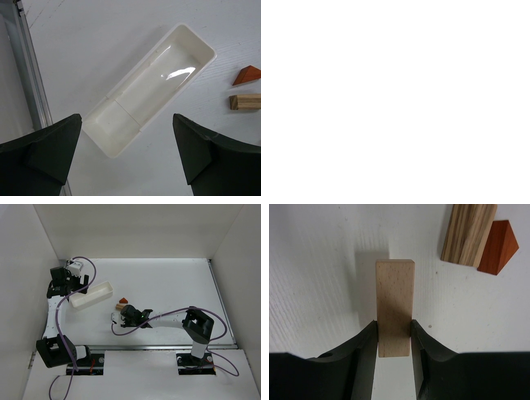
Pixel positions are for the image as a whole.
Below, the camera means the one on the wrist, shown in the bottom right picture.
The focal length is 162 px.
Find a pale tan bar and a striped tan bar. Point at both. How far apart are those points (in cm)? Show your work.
Pale tan bar: at (394, 302), depth ≈ 12.9 cm
Striped tan bar: at (467, 232), depth ≈ 14.8 cm
Gap in the image plane ≈ 9.3 cm
Depth gap = 14.8 - 12.9 = 1.9 cm
Distance = √(gap in the image plane² + depth gap²) = √(9.3² + 1.9²) = 9.5 cm
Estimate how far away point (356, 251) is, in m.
0.141
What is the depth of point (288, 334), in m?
0.143
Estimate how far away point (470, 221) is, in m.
0.145
